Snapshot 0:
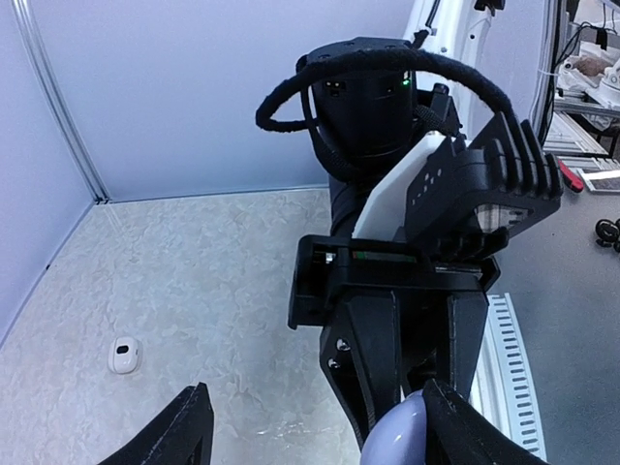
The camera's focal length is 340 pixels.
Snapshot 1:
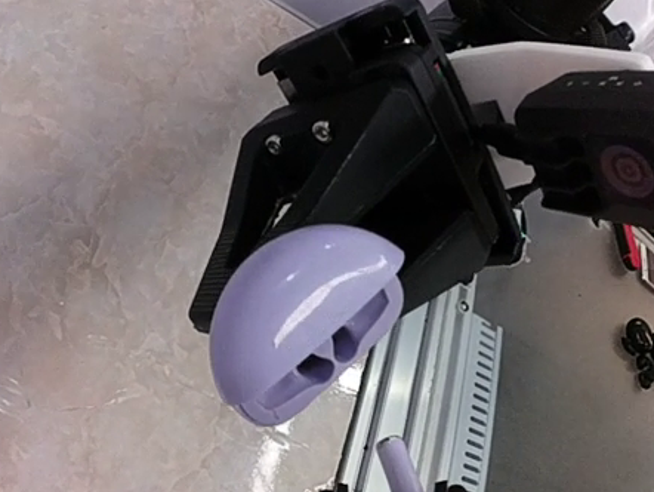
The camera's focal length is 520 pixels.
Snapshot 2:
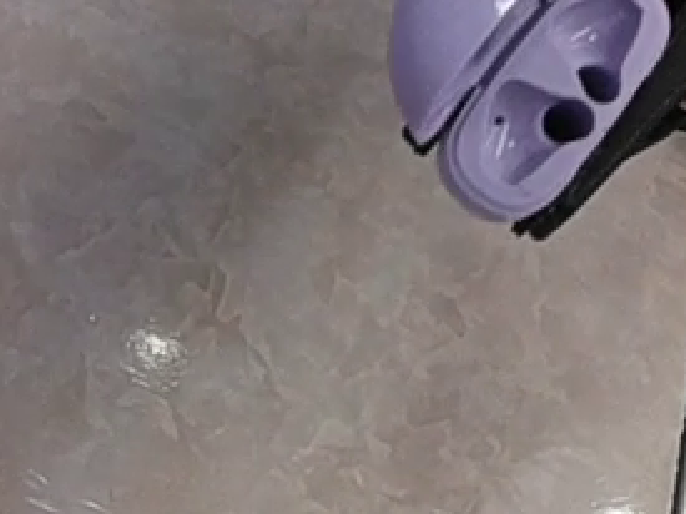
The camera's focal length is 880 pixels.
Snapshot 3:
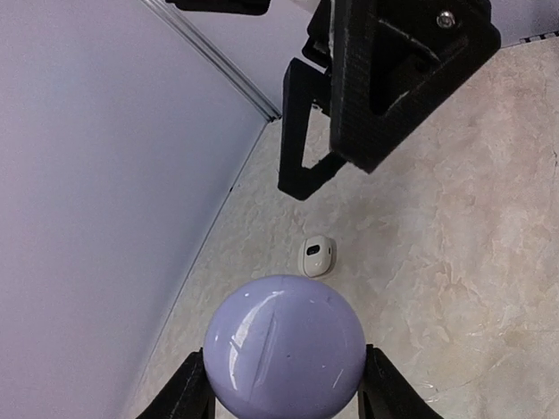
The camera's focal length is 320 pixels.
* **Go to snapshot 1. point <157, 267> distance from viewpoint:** 0.35 m
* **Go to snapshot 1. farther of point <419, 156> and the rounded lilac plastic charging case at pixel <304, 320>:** point <419, 156>
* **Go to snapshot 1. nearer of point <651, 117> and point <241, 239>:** point <651, 117>
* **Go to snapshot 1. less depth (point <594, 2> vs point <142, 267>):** point <594, 2>
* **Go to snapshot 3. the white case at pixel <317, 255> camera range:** 0.38 m
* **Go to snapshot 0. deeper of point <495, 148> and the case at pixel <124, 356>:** the case at pixel <124, 356>
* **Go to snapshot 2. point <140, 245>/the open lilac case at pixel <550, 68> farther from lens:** point <140, 245>
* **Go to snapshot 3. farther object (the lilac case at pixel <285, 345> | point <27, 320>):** point <27, 320>
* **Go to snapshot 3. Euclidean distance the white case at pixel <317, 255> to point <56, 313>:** 0.48 m
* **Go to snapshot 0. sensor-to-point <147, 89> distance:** 0.60 m
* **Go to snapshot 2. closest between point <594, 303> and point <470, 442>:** point <470, 442>
